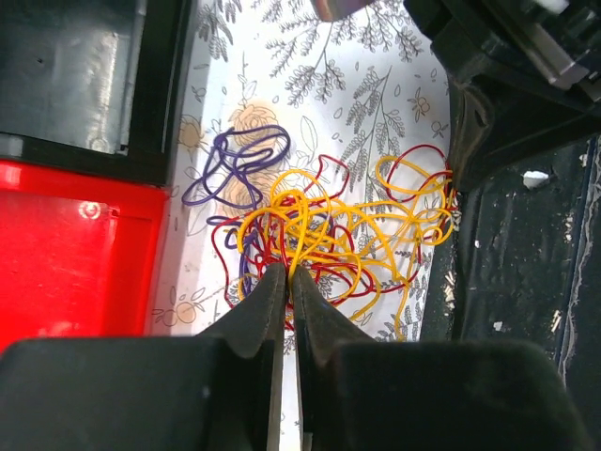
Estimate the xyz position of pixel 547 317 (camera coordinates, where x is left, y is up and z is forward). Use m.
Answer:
(-0.157, -0.054, 0.224)

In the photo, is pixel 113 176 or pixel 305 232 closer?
pixel 113 176

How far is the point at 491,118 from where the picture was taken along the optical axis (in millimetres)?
145

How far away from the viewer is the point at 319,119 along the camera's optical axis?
0.697ft

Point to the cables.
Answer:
(329, 230)

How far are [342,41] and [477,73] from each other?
0.116m

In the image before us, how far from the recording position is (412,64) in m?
0.212

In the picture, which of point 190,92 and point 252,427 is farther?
point 190,92

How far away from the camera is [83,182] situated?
0.153 metres

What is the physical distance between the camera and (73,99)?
20.8 centimetres

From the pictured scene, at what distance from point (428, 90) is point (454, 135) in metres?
0.037

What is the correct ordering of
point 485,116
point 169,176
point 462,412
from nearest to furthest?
point 462,412, point 485,116, point 169,176

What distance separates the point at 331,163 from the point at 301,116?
0.105 ft

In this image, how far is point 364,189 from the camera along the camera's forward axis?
0.215 metres

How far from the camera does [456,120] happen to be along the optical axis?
0.594 ft

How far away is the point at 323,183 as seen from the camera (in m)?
0.214

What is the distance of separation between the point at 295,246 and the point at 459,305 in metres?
0.111

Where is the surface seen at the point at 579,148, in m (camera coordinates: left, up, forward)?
(-0.172, 0.048, 0.218)
